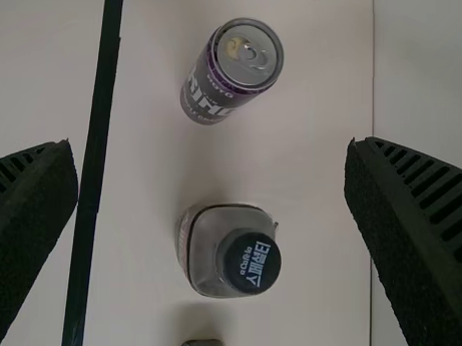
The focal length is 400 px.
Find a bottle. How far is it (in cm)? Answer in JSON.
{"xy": [228, 253], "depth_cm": 24.4}
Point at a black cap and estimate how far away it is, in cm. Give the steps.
Position in the image: (253, 255)
Edge pixels: (252, 233), (252, 294)
Apparent span = 294 - 233 = 61 px
Actual span ≈ 3.7 cm
Distance from the camera = focal length · actual span / apparent span = 400 · 3.7 / 61 = 24.3 cm
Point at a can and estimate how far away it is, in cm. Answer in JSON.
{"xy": [240, 64], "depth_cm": 28.1}
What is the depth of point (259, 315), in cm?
40.6
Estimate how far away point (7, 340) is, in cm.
34.2
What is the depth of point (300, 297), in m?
0.42
